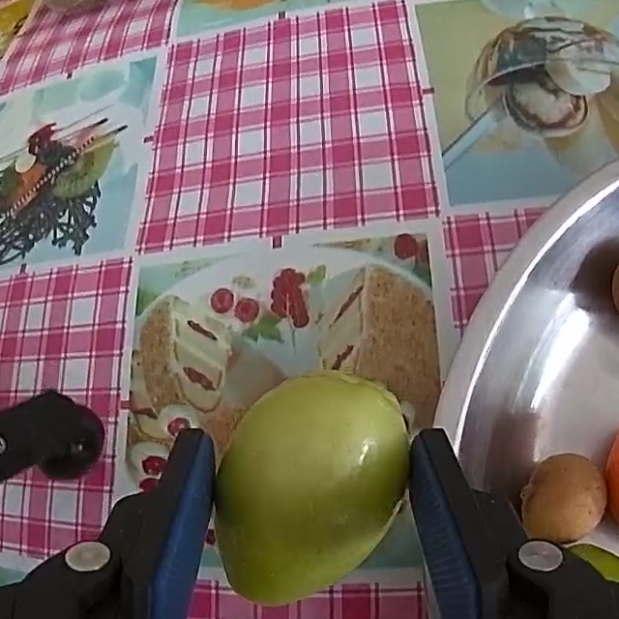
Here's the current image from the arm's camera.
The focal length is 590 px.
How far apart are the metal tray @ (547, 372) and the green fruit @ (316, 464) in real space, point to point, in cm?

10.1 cm

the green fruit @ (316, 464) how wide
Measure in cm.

3.6 cm

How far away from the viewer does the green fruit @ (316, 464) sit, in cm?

10.8 cm

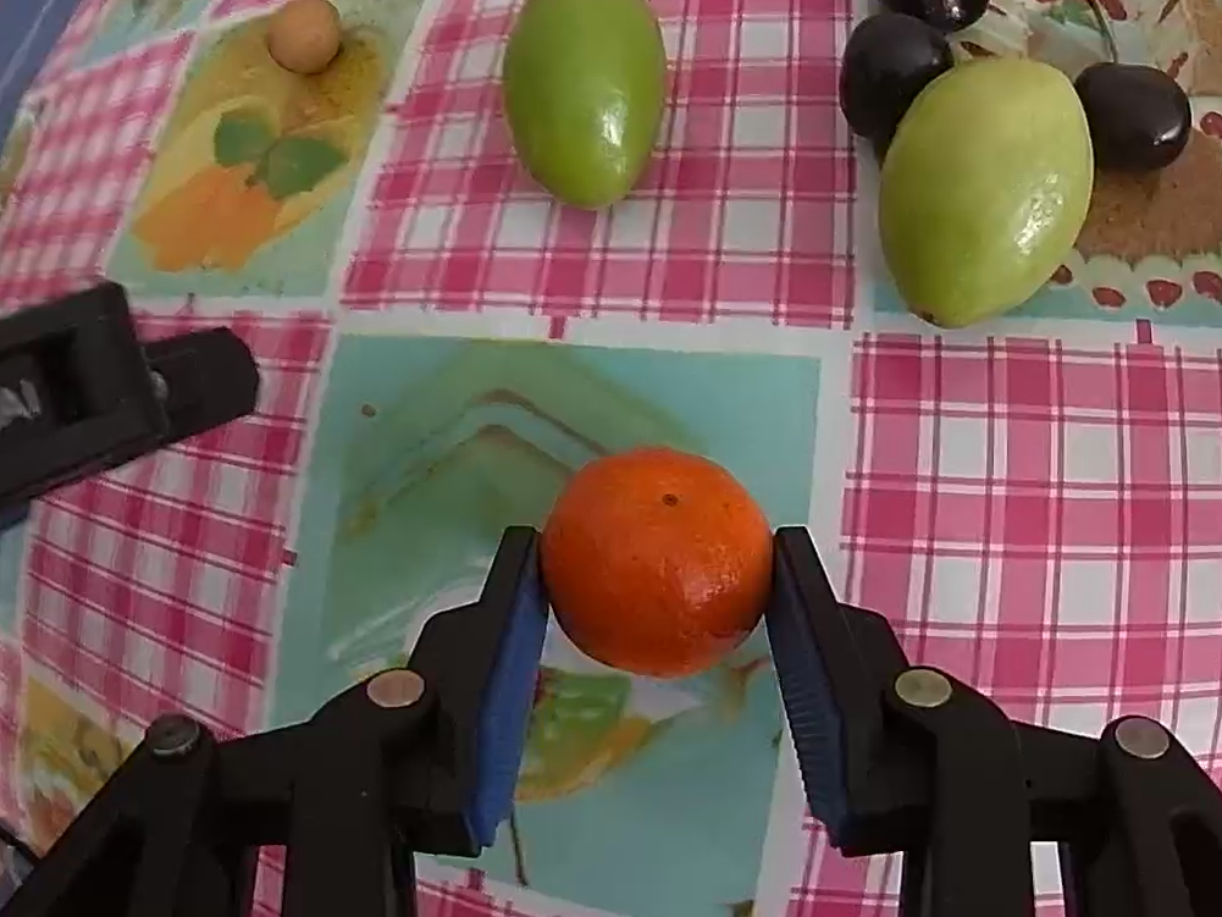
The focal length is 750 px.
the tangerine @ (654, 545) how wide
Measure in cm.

3.5 cm

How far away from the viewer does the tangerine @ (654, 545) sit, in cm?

10.6 cm

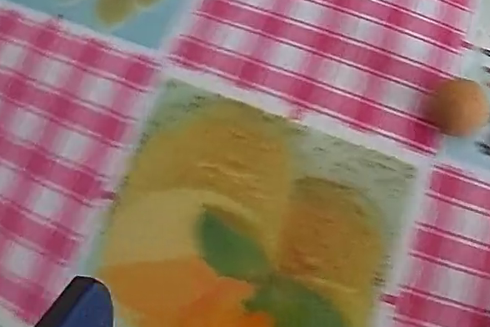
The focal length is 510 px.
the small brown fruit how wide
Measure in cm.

2.7 cm

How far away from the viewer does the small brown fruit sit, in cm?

20.5 cm

